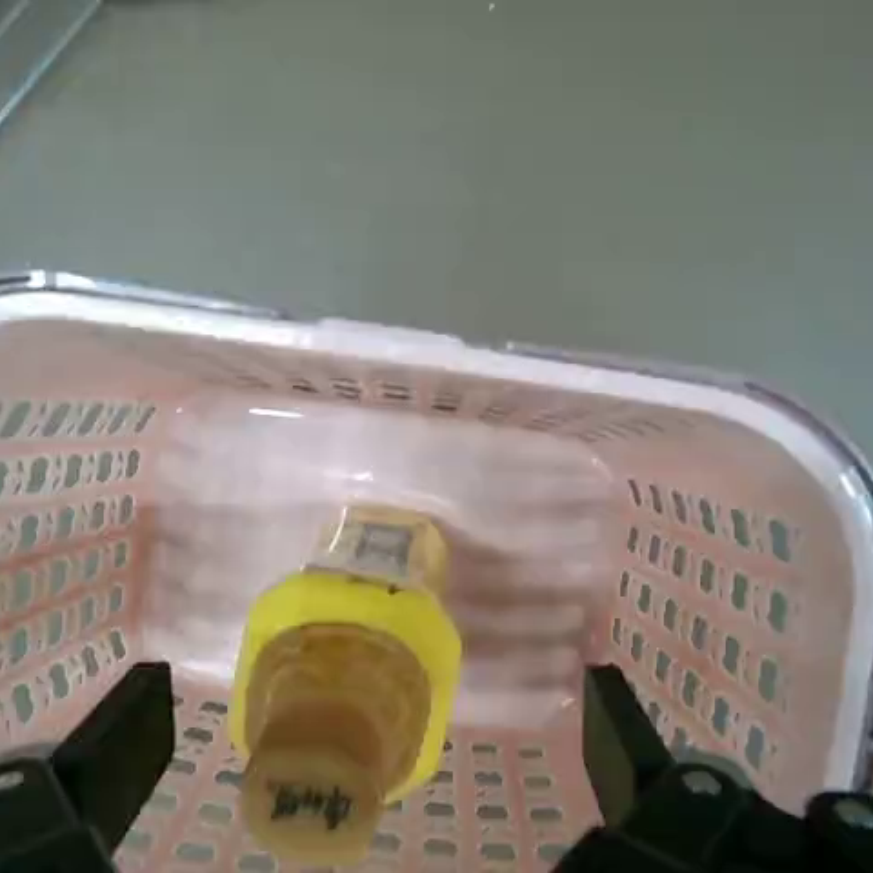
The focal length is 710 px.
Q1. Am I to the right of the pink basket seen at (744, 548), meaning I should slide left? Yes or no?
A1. no

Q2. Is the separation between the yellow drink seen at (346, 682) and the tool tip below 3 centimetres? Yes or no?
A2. yes

